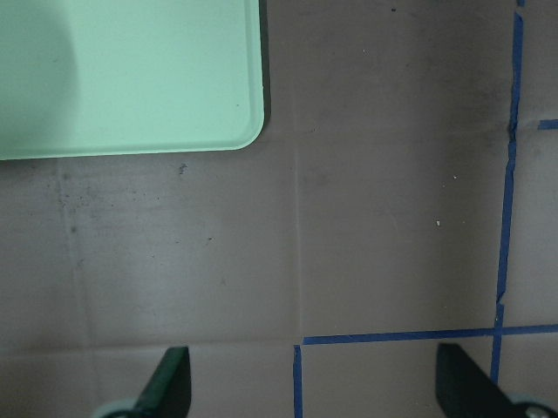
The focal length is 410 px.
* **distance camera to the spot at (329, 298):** 468 millimetres
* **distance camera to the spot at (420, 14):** 407 millimetres
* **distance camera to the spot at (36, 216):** 439 millimetres
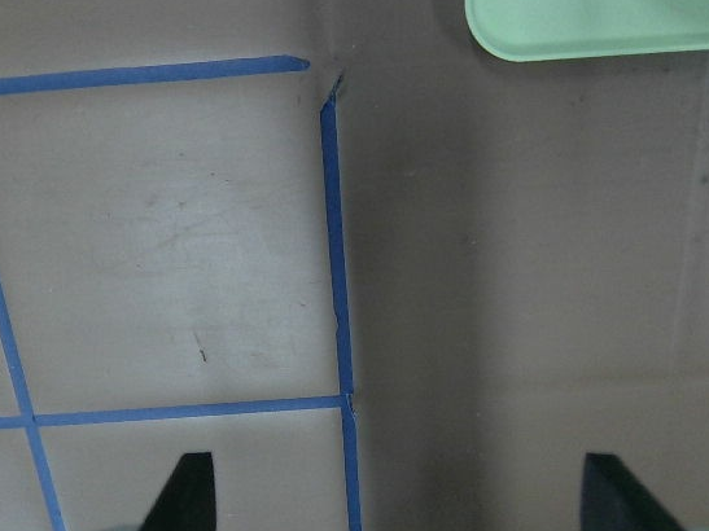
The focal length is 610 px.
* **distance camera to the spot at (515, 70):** 384 millimetres
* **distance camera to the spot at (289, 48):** 375 millimetres
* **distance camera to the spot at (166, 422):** 461 millimetres
